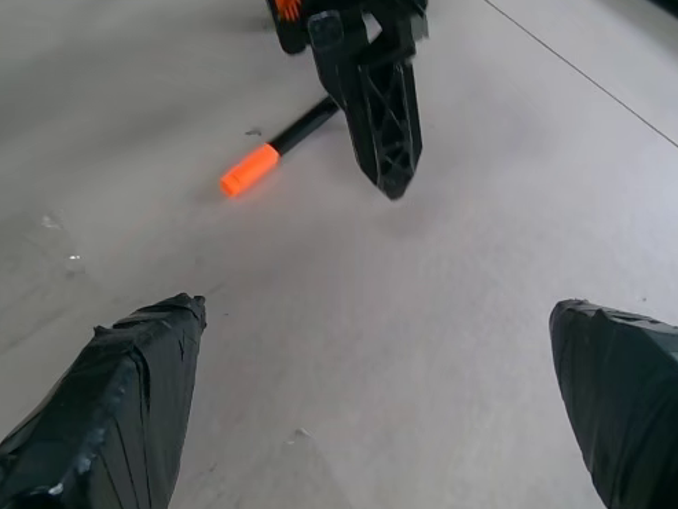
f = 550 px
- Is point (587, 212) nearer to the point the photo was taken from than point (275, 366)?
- No.
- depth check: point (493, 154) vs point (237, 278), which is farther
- Point (493, 154).
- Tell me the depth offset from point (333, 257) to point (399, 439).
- Approx. -3.9 cm.
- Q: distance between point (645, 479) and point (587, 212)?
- Approx. 23.7 cm.
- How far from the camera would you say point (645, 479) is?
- Approx. 7.1 cm.
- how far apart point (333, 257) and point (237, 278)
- Approx. 4.4 cm.
